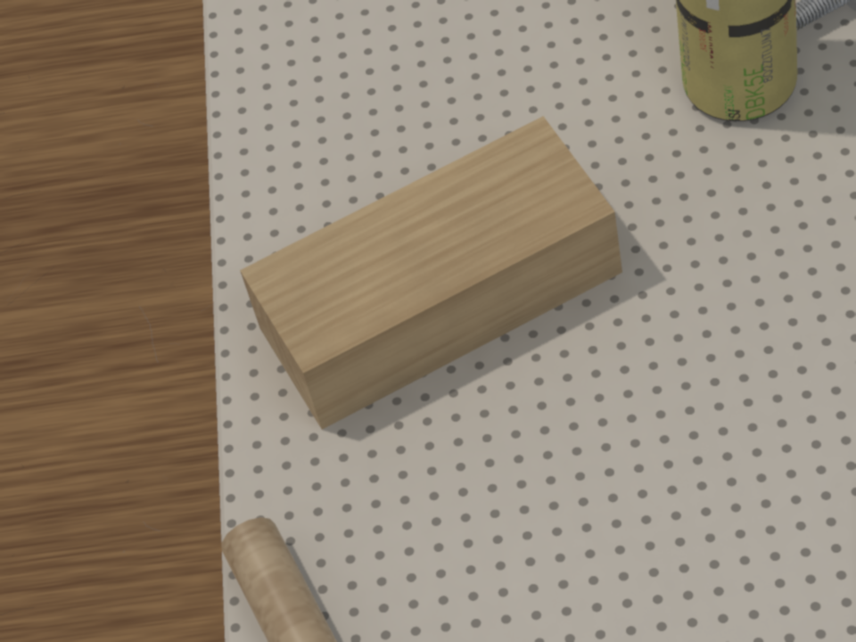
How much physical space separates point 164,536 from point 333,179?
800 millimetres

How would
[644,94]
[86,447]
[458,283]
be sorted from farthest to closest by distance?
[86,447] > [644,94] > [458,283]

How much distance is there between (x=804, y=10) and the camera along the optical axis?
1.173 m

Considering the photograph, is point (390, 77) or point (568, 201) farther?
point (390, 77)

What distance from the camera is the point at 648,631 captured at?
3.367 ft

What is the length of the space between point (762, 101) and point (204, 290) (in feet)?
3.163

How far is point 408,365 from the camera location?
109.7 centimetres

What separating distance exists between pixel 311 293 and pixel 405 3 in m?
0.208

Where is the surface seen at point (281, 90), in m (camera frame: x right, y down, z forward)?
(-0.070, -0.110, 1.211)

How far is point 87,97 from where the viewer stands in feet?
7.155

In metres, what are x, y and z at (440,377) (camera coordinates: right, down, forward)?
(0.006, 0.025, 1.108)

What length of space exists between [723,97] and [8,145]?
113.1cm

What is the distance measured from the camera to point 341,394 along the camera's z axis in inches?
42.86

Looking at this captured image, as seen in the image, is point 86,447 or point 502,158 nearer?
point 502,158

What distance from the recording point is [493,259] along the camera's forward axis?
3.551 ft

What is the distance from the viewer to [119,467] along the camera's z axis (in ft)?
6.452

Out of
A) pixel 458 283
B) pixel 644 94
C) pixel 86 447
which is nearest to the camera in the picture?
pixel 458 283

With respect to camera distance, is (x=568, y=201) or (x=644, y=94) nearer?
(x=568, y=201)

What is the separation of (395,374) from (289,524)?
8.0cm

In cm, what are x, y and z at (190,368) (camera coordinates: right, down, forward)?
(-18.9, 3.8, 200.9)

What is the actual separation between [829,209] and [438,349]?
0.188m

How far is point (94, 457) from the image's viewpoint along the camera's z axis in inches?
77.74

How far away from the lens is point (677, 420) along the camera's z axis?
3.542ft
